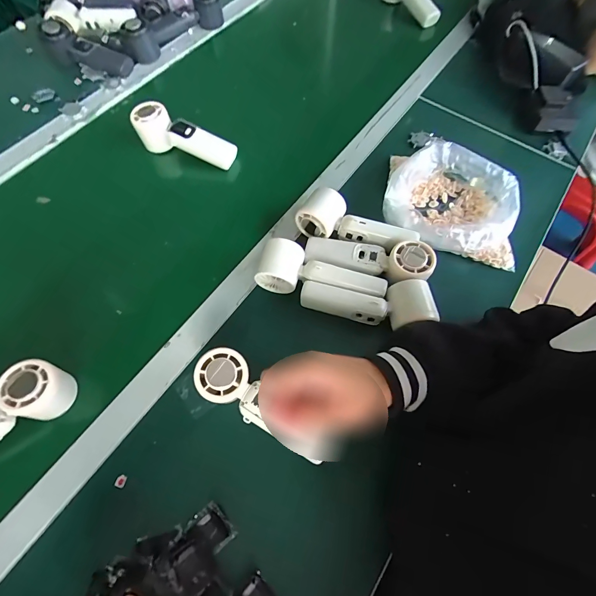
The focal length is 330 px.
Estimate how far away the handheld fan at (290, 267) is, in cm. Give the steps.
Edge pixels: (261, 256), (382, 297)
Actual size ~ 16.9 cm
Size in the image = sqrt((382 - 261)**2 + (297 - 256)**2) = 128 px
Depth = focal length * actual size / size in the image = 330 * 16.9 / 128 = 43.6 cm
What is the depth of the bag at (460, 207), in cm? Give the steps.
Edge pixels: (388, 177), (517, 220)
Actual size ~ 20.3 cm
Size in the image = sqrt((517 - 388)**2 + (220 - 177)**2) = 136 px
Depth = focal length * actual size / size in the image = 330 * 20.3 / 136 = 49.3 cm
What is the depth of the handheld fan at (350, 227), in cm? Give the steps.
Edge pixels: (295, 215), (420, 236)
Actual size ~ 17.7 cm
Size in the image = sqrt((420 - 295)**2 + (236 - 215)**2) = 127 px
Depth = focal length * actual size / size in the image = 330 * 17.7 / 127 = 46.0 cm
